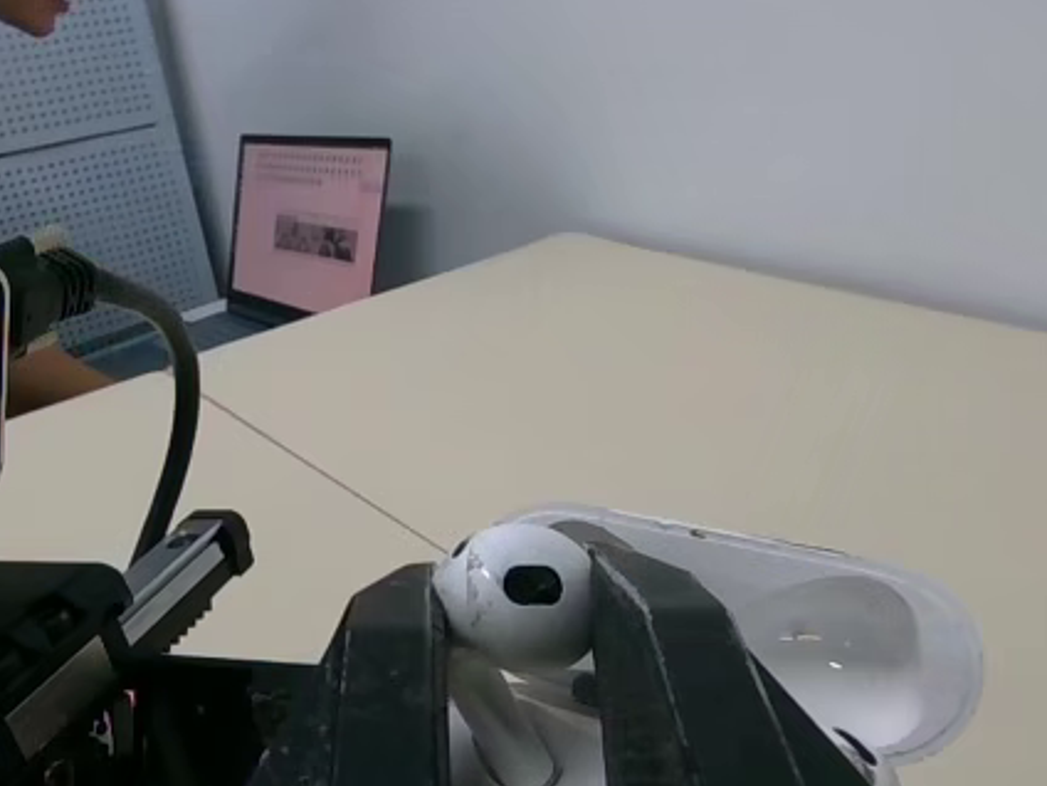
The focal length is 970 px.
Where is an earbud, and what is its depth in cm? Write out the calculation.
Location: (514, 587)
Endpoints: (512, 525), (512, 668)
Apparent size = 668 − 525 = 143 px
Actual size ≈ 1.4 cm
Depth = focal length × actual size ÷ apparent size = 970 × 1.4 ÷ 143 = 9.5 cm
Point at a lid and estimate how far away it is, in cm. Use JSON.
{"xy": [870, 643], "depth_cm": 10.3}
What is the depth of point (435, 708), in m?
0.07
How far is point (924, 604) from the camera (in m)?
0.10
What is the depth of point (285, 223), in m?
1.10
